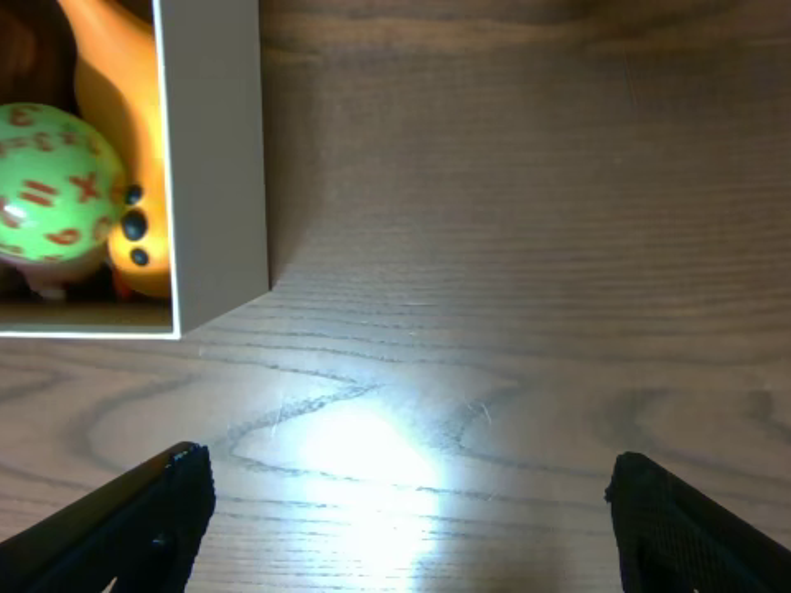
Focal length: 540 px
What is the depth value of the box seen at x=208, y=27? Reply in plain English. I'd estimate 22.5 centimeters.
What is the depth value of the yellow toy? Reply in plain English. I'd estimate 23.2 centimeters.
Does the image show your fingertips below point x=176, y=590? No.
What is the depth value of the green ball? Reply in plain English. I'd estimate 20.4 centimeters.
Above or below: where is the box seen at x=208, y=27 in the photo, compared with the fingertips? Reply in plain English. The box seen at x=208, y=27 appears above the fingertips in the photo.
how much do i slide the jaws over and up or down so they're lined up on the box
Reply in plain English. Move the gripper 8.5 centimeters to the left and 8.1 centimeters up.
